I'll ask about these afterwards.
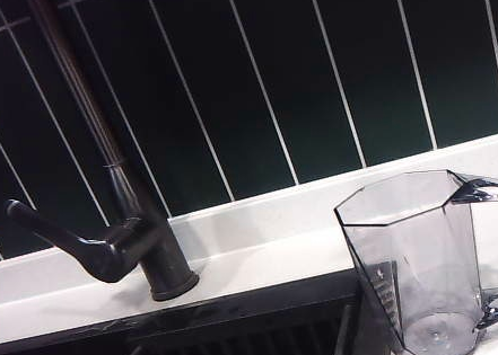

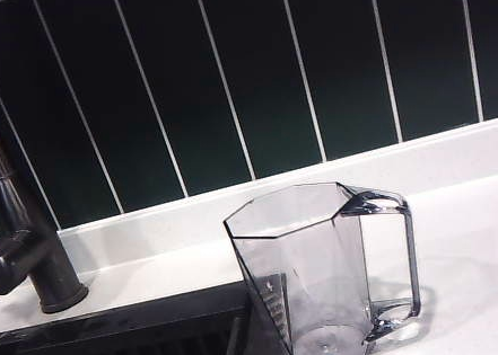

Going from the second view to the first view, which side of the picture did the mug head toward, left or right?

Right.

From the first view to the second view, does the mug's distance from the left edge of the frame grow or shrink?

Shrink.

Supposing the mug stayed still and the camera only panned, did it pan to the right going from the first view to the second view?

Yes.

